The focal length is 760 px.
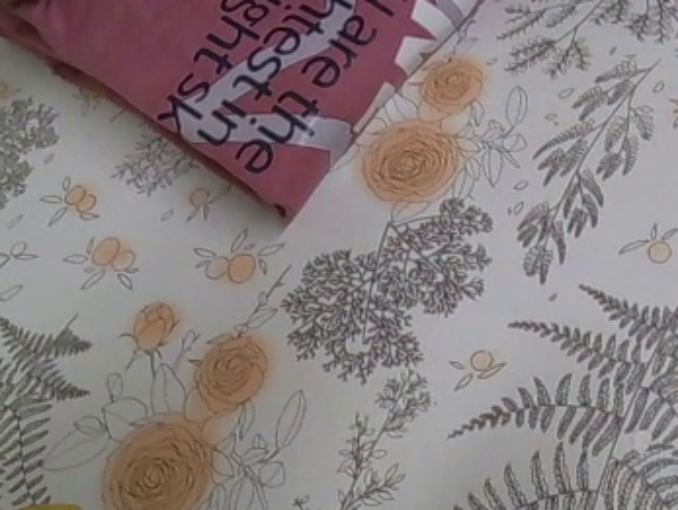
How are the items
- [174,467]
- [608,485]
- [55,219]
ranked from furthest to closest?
[55,219], [174,467], [608,485]

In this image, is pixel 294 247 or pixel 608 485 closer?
pixel 608 485

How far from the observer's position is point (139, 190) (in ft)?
1.11

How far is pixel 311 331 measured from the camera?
279 mm

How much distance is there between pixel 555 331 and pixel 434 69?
0.13m

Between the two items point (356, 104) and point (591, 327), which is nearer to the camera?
point (591, 327)

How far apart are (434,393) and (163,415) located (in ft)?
0.32

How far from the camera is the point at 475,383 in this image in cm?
25.1

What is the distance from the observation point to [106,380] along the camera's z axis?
0.29 metres

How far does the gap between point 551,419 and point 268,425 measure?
96 mm

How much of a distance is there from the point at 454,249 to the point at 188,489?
12.3 cm

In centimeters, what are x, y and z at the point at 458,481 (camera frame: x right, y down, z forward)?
(3.8, 7.1, 23.7)

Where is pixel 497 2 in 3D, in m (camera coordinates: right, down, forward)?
(0.071, -0.113, 0.334)

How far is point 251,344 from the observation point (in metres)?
0.28

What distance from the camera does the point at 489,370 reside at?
25.2 centimetres

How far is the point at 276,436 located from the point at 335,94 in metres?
0.14

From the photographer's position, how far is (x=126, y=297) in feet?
1.02

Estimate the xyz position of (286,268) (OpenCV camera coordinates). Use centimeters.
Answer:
(-1.9, 0.5, 29.6)

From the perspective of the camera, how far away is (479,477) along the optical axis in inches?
9.26

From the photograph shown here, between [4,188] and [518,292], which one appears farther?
[4,188]

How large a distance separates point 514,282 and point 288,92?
120 millimetres

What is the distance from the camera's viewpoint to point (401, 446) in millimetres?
248

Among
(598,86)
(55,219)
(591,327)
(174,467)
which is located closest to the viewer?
(591,327)
